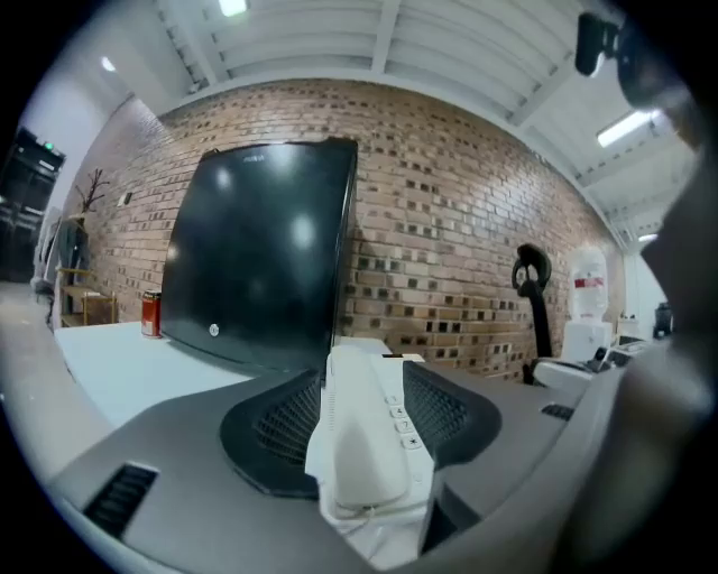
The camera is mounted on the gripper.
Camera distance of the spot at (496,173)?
76.9 cm.
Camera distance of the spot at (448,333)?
68.3 cm.
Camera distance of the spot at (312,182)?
25.9 cm.
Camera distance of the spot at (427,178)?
70.9 cm.
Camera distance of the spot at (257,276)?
24.2 cm.
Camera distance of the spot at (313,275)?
25.2 cm.
